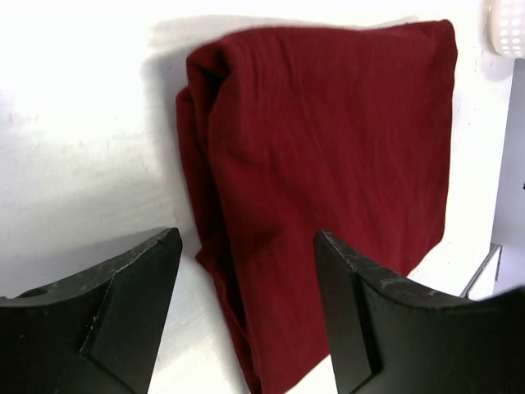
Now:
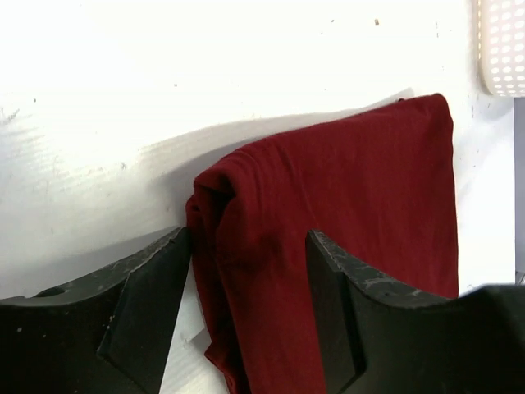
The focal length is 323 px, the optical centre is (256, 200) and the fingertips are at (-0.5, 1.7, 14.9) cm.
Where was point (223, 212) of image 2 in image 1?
[216, 95]
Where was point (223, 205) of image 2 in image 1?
[217, 87]
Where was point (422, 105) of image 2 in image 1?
[428, 29]
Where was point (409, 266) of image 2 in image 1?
[401, 198]
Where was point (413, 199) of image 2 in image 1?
[411, 130]
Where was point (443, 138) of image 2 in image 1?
[446, 69]
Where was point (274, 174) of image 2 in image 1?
[273, 66]
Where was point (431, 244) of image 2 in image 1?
[423, 179]
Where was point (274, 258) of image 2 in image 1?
[269, 162]
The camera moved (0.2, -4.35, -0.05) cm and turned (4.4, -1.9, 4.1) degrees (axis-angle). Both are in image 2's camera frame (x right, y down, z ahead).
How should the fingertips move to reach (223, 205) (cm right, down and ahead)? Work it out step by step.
Same point in image 1: (217, 87)
Lens distortion: small
Corrected for the turn = (217, 87) rotated by (-4.4, 1.9, -4.1) degrees = (222, 117)
Parallax in y = 117 - 205 = -88 px
Pixels from centre = 117 - 200 = -83 px
Depth = (focal length * move down - pixels from centre * move ahead) / parallax = (323 * (-4.35) - (-83) * (-0.05)) / (-88) = (-1405.05 - 4.15) / (-88) = -1409.2 / (-88) = 16.0 cm
Right of the camera = (x - centre x) * depth / focal length = (223 - 256) * 16.0 / 323 = -1.6 cm
Down from the camera = (y - centre y) * depth / focal length = (205 - 200) * 16.0 / 323 = 0.2 cm
From the fingertips = (right, down, depth) - fingertips = (-1.6, 0.2, 16.0) - (-0.5, 1.7, 14.9) = (-1.1, -1.5, 1.1) cm
Would the fingertips close on that exact spot? no
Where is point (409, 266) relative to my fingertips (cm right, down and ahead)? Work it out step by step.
Same point in image 1: (401, 198)
Lens distortion: small
Corrected for the turn = (401, 198) rotated by (-4.4, 1.9, -4.1) degrees = (415, 212)
Parallax in y = 212 - 266 = -54 px
Pixels from centre = 212 - 200 = 12 px
Depth = (focal length * move down - pixels from centre * move ahead) / parallax = (323 * (-4.35) - 12 * (-0.05)) / (-54) = (-1405.05 - (-0.6)) / (-54) = -1404.45 / (-54) = 26.0 cm
Right of the camera ~ 12.5 cm
Down from the camera ~ 5.4 cm
From the fingertips = (right, down, depth) - fingertips = (12.5, 5.4, 26.0) - (-0.5, 1.7, 14.9) = (13.0, 3.7, 11.1) cm
Would the fingertips close on that exact spot? no
